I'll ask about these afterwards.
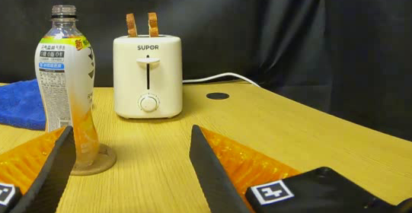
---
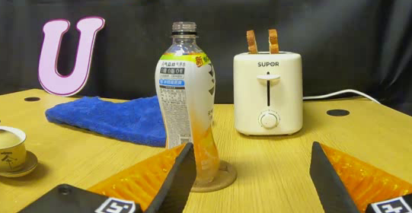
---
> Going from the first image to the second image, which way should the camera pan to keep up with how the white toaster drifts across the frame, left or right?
Right.
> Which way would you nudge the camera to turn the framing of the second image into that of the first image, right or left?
Right.
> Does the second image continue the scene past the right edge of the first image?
No.
